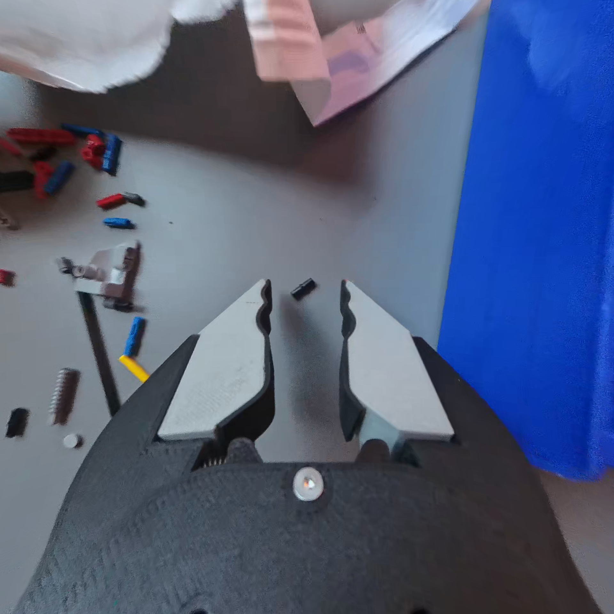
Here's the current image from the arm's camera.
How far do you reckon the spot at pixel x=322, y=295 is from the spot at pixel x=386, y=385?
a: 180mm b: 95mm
b
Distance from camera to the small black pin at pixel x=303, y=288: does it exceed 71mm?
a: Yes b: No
a
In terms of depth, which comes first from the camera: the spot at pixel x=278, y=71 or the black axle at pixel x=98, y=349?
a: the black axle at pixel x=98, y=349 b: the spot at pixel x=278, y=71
b
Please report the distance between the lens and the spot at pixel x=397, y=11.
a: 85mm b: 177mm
b
